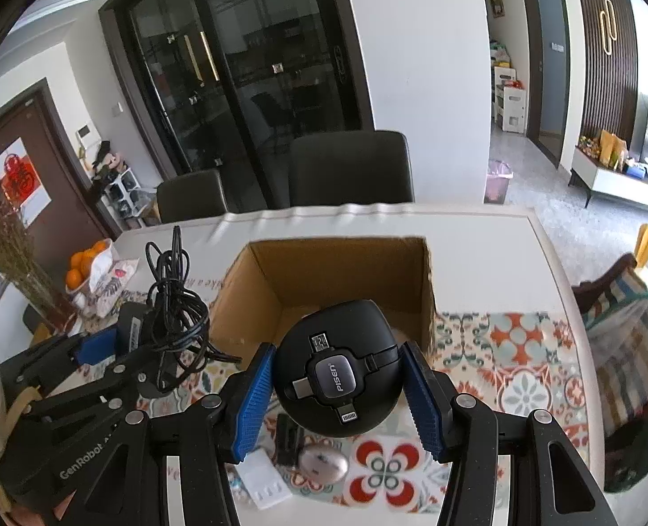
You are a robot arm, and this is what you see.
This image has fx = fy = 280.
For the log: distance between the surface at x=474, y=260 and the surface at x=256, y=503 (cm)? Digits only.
50.7
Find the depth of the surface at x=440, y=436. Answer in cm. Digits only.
5.9
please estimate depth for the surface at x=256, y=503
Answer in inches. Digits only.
8.9
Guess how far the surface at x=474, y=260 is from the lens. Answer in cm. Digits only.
44.0
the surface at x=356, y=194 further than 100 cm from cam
No.
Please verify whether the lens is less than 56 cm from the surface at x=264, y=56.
No.
